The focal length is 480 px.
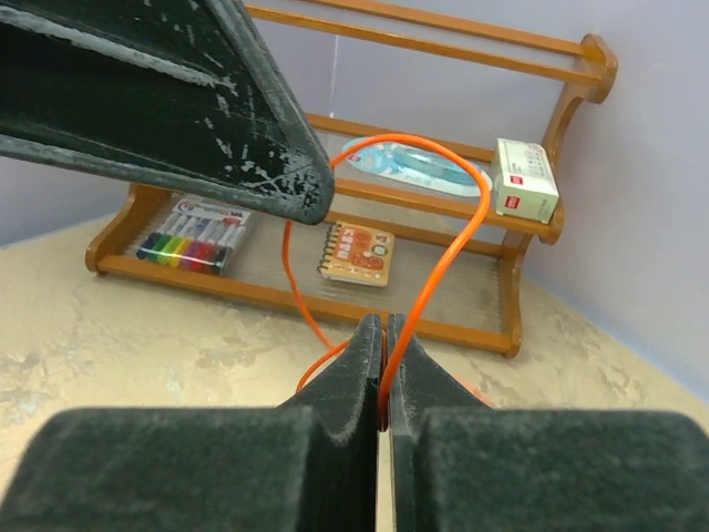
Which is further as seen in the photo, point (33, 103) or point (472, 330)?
point (472, 330)

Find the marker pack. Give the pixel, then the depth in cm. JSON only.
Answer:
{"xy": [189, 238], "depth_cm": 58.6}

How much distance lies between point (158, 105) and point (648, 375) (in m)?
0.609

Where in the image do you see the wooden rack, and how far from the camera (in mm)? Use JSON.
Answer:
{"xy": [440, 327], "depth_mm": 532}

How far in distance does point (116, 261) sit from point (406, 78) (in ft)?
1.496

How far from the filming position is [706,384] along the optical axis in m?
0.521

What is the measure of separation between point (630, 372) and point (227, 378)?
45.5cm

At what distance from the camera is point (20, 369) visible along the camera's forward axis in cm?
47.5

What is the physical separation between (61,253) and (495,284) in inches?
21.22

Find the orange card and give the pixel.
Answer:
(474, 391)

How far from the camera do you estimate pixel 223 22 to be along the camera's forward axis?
3.75 inches

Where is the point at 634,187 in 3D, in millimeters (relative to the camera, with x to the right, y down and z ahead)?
(307, -86, 506)

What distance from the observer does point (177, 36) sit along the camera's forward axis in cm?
9.6

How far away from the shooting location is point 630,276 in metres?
0.546

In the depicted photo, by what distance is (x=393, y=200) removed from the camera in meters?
0.474

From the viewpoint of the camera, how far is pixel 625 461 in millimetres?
30

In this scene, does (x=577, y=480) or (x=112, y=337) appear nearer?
(x=577, y=480)

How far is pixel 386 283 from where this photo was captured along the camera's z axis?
57.2cm

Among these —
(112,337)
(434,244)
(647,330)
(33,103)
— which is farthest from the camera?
(434,244)

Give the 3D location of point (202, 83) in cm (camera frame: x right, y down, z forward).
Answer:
(-3.1, -3.7, 10.0)

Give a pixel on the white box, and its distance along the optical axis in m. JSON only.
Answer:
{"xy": [525, 177], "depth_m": 0.467}
